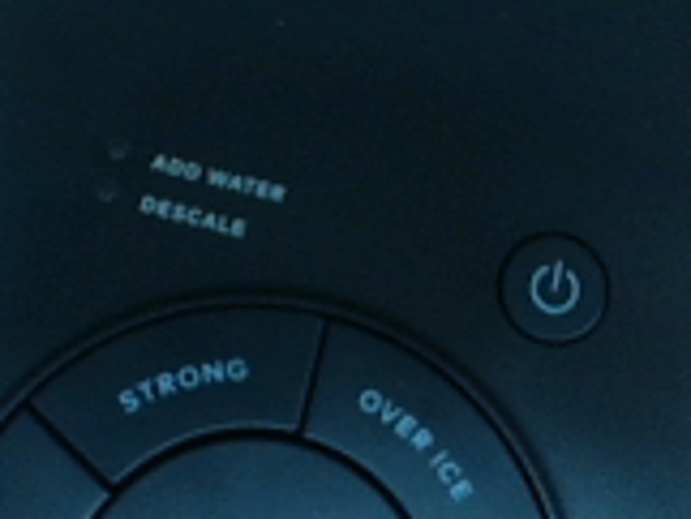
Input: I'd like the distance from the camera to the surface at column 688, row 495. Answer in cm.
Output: 14.4 cm
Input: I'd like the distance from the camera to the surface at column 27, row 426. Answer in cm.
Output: 13.6 cm
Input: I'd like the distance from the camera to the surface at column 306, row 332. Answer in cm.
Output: 14.0 cm
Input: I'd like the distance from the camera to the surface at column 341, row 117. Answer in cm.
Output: 14.5 cm
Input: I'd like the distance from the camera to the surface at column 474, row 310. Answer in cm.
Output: 14.4 cm
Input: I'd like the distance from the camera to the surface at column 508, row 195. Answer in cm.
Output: 14.6 cm
